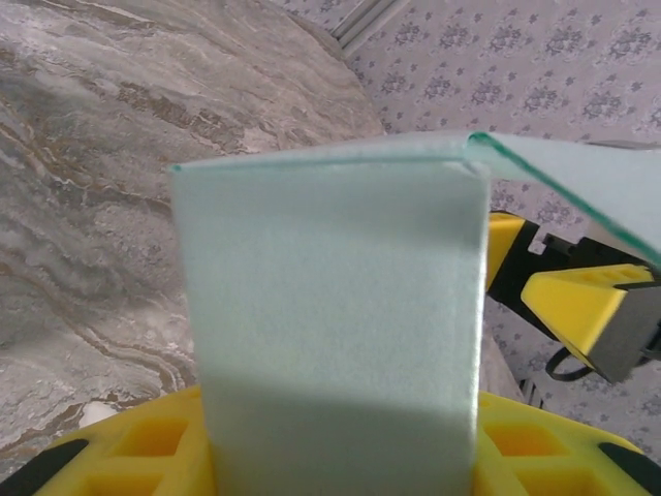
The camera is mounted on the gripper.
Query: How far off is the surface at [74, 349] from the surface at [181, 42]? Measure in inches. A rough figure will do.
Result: 12
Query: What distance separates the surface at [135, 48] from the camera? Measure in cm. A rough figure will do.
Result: 34
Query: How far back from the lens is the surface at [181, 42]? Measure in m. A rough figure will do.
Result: 0.39
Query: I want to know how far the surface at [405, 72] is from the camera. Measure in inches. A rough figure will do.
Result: 29
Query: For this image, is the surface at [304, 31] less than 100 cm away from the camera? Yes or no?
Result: yes
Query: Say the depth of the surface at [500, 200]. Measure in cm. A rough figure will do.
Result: 68
